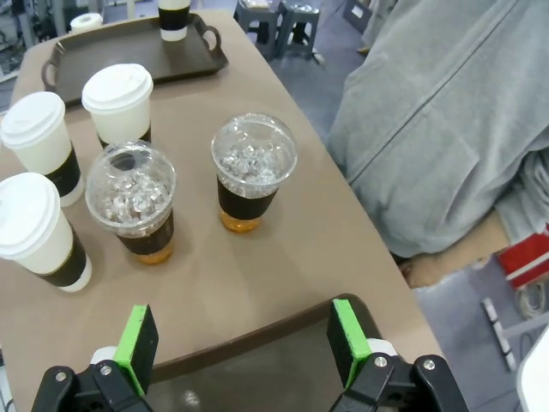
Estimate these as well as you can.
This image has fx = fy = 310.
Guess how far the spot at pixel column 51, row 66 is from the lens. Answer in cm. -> 51.1
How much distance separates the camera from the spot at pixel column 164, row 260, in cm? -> 38.5
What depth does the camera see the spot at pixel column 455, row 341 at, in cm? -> 140.1
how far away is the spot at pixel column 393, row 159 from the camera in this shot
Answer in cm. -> 46.5
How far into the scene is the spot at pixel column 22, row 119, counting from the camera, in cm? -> 25.6
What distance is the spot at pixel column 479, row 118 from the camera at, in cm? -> 33.3
